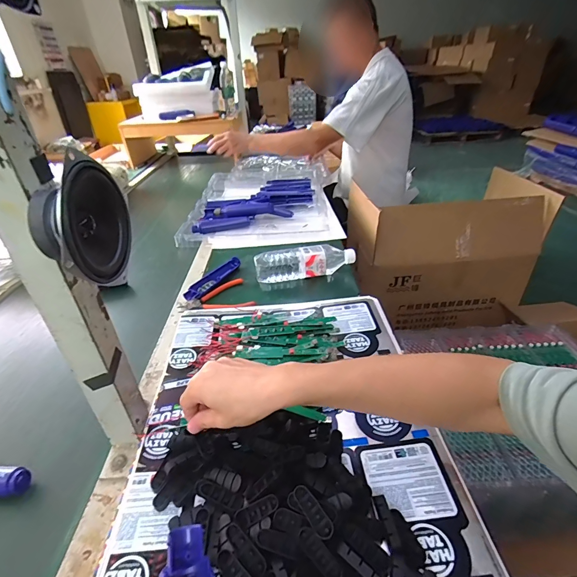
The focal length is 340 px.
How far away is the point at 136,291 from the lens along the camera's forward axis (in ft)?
2.510

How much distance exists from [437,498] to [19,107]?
1.716 ft

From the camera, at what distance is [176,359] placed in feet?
1.810

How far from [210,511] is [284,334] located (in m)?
0.249

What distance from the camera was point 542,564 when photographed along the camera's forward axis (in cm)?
69.5

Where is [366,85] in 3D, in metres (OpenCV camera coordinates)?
(0.295, -0.765, 1.281)

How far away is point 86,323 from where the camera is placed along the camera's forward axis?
335 mm

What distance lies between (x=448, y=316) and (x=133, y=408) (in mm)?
1050

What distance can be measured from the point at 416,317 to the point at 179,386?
35.14 inches

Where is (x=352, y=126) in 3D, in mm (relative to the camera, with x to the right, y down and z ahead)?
(241, -608, 1276)

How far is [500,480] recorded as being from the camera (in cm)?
62.9

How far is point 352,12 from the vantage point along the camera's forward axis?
1304mm

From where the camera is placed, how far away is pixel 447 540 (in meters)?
0.330

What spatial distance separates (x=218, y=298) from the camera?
72.7 cm

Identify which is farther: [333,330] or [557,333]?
[557,333]

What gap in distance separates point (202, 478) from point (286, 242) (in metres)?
0.639

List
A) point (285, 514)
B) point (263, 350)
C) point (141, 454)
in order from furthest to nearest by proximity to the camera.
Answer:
point (263, 350)
point (141, 454)
point (285, 514)

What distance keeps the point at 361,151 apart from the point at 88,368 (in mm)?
1272

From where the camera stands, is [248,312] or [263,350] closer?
[263,350]

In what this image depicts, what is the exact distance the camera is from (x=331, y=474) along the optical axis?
0.363m

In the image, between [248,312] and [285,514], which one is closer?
[285,514]

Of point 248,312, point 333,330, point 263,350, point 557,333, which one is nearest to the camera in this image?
point 263,350

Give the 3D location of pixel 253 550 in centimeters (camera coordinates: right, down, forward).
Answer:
(-3.2, 23.8, 30.9)
